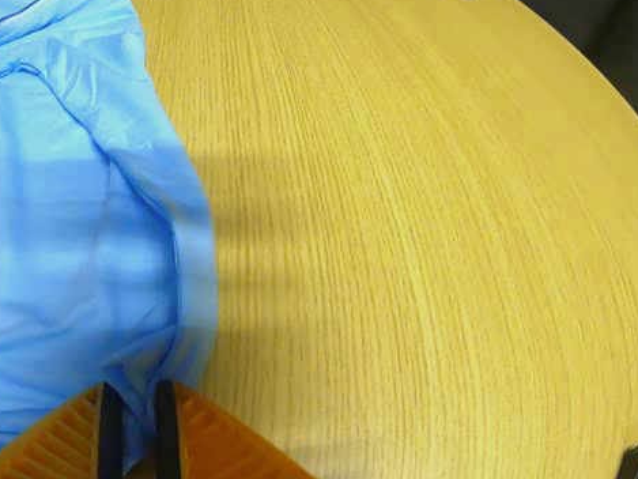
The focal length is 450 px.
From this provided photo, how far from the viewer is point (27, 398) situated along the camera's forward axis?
0.120m

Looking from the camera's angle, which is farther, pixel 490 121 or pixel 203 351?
pixel 490 121

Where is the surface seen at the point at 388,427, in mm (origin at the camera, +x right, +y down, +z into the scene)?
(33, 77, 149)

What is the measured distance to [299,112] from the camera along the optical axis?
0.238 meters

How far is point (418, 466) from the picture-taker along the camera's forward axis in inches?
5.63

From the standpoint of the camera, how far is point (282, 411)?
0.144m

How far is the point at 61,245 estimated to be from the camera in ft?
0.517

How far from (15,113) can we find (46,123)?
0.081 feet

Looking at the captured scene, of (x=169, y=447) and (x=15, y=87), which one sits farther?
(x=15, y=87)

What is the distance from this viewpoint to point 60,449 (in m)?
0.087

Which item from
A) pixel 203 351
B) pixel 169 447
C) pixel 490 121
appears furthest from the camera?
pixel 490 121

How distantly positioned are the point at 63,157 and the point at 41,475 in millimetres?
171

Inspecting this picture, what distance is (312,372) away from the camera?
6.09 inches

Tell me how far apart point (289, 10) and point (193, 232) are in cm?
26.1

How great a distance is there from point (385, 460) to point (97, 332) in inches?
4.80

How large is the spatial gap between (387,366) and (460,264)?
0.218ft

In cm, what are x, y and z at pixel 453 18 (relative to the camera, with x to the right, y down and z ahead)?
(16.4, -23.7, 38.4)

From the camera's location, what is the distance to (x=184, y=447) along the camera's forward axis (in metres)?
0.100

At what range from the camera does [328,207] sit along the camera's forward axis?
200 millimetres

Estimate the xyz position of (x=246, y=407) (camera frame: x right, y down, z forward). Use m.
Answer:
(-0.020, 0.066, 0.141)

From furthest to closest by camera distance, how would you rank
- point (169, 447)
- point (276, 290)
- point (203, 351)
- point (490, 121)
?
point (490, 121) > point (276, 290) > point (203, 351) > point (169, 447)

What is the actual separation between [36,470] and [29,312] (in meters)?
0.085

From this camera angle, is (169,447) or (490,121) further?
(490,121)
